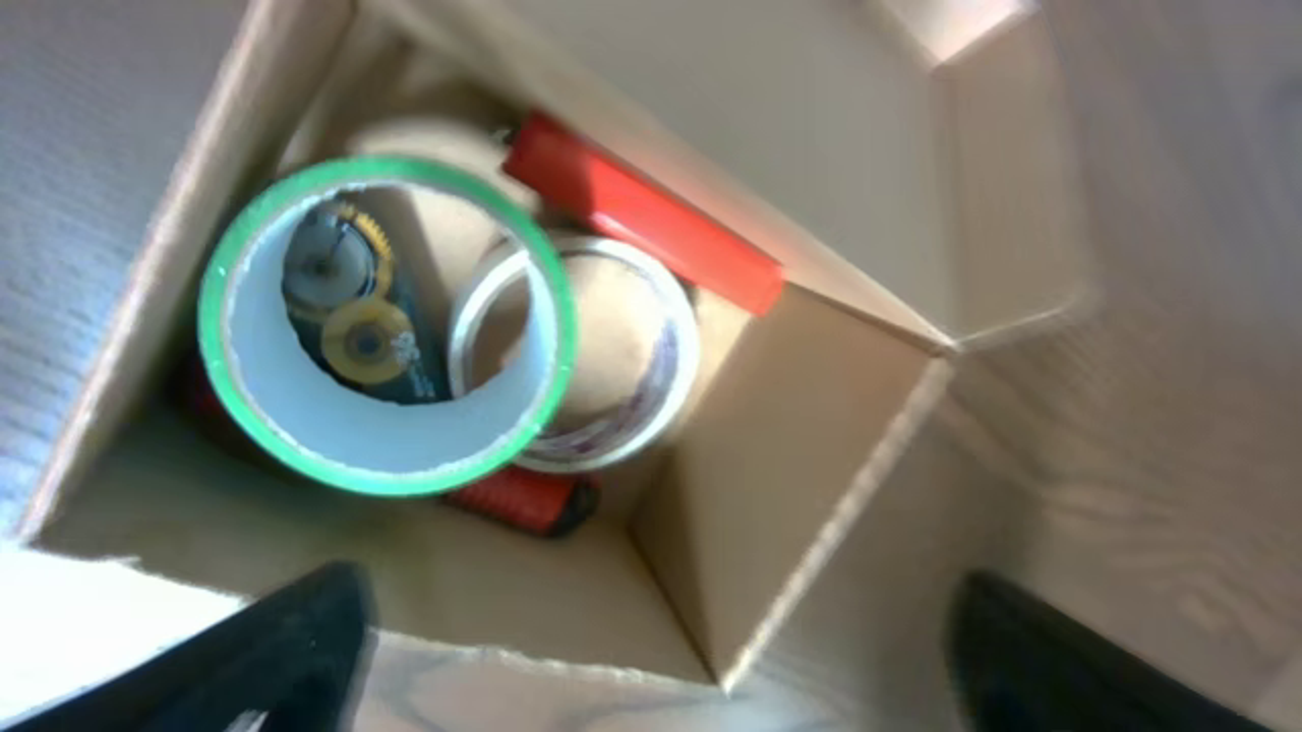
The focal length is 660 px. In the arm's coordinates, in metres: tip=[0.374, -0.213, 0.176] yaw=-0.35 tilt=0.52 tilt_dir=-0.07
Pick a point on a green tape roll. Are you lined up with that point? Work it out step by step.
Green tape roll: at (381, 448)
Where the gripper would land: (424, 326)
Gap right in the image ≈ -0.024 m
Gap up in the image ≈ -0.017 m
Image right, in the arm's axes = (cos(yaw), sin(yaw)) = (cos(-0.35), sin(-0.35)) = (0.939, -0.343)
Image up, in the arm's axes = (-sin(yaw), cos(yaw)) = (0.343, 0.939)
Move = gap right × image right + gap up × image up = -0.024 × (0.939, -0.343) + (-0.017) × (0.343, 0.939) = (-0.028, -0.008) m
New position = tip + move = (0.374, -0.213) + (-0.028, -0.008) = (0.346, -0.221) m
Length of the move = √((-0.028)² + (-0.008)²) = 0.029 m
Lined up (within 0.02 m)? 0.029 ≥ 0.02, so no
